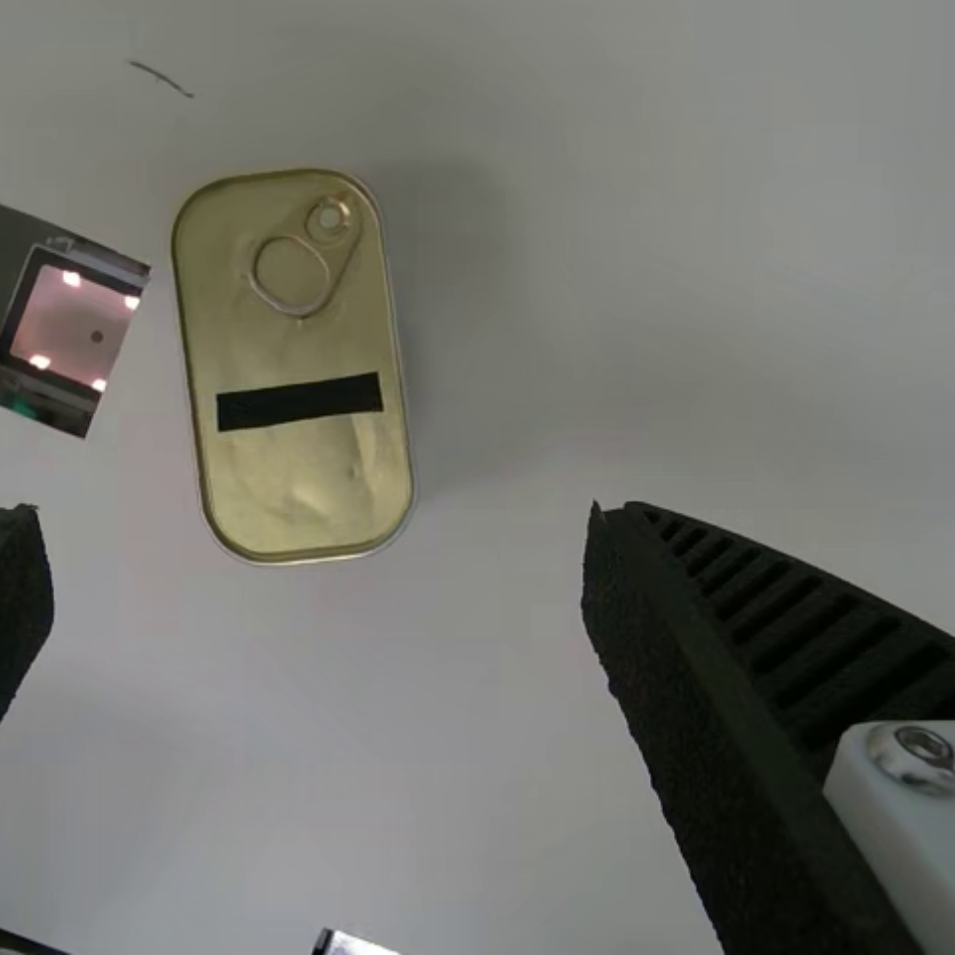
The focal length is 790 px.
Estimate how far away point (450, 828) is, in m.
0.253
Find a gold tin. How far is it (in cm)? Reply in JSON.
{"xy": [285, 307], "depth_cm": 19.8}
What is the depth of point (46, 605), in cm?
11.6
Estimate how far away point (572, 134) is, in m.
0.245
